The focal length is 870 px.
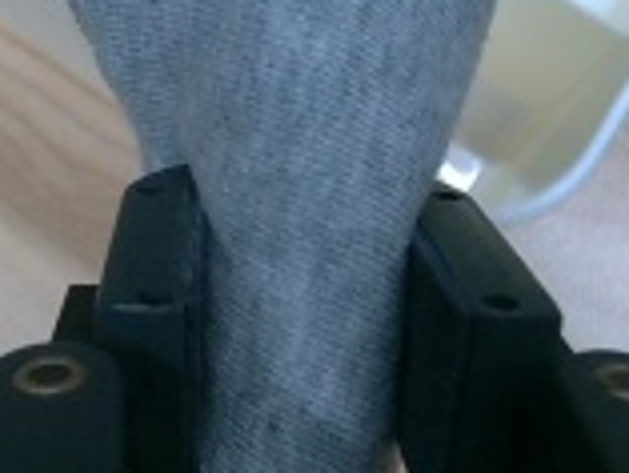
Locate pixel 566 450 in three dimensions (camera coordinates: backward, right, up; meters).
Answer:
(-0.069, 0.019, -0.016)

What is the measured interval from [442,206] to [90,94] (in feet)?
0.487

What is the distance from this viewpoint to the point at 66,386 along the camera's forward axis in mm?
66

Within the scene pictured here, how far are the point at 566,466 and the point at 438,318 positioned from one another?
1.7 cm

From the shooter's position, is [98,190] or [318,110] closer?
[318,110]

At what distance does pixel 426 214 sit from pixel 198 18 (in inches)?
1.23

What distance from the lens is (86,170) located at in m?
0.218

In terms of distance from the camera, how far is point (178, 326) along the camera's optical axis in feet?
0.235

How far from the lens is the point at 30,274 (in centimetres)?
21.2

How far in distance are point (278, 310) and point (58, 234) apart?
14.4cm

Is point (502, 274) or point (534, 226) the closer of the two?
point (502, 274)

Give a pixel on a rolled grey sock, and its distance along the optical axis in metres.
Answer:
(282,50), 0.080 metres

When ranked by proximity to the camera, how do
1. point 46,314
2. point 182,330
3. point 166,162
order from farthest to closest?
point 46,314
point 166,162
point 182,330

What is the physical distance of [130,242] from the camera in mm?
81

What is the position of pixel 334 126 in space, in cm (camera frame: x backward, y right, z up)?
(-8.2, 0.2, 1.0)

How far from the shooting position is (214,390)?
8.5cm

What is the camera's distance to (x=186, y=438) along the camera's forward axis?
2.98 inches

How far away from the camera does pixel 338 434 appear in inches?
3.36
